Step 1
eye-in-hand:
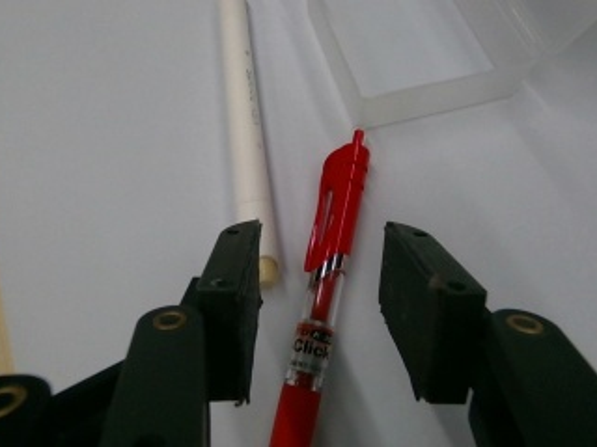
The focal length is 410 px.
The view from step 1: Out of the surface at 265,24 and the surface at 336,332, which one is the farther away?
The surface at 265,24

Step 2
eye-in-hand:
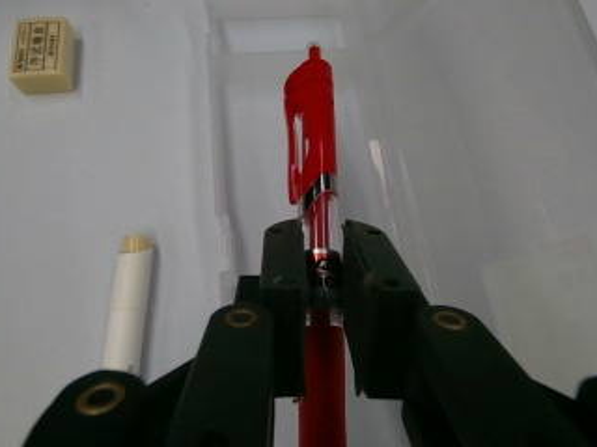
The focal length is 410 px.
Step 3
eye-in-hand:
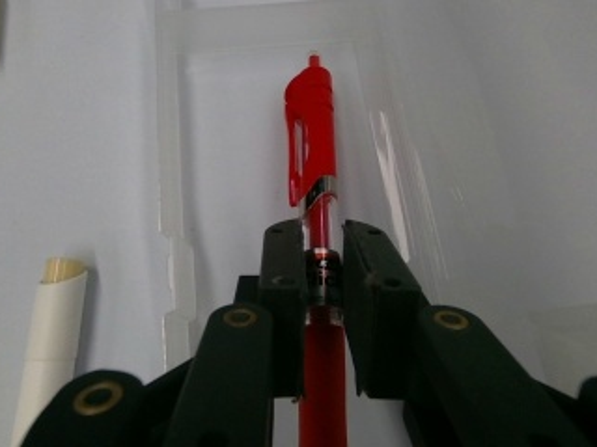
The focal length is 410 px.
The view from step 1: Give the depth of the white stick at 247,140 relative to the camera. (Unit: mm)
About 153 millimeters

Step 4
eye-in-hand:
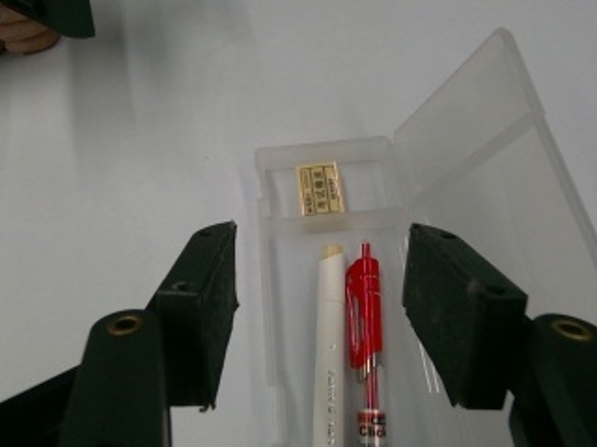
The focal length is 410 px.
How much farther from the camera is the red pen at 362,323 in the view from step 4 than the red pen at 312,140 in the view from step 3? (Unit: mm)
77 millimeters

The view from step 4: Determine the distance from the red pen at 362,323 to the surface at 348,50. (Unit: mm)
About 178 millimeters

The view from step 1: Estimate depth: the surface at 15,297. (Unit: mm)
About 140 millimeters

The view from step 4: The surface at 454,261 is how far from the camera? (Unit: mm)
About 81 millimeters

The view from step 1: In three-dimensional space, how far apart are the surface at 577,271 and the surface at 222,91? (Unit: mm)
About 150 millimeters

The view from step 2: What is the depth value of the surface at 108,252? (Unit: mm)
About 159 millimeters

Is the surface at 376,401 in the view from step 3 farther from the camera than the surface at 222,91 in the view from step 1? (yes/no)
No

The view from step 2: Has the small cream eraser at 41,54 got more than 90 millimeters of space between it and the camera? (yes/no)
Yes

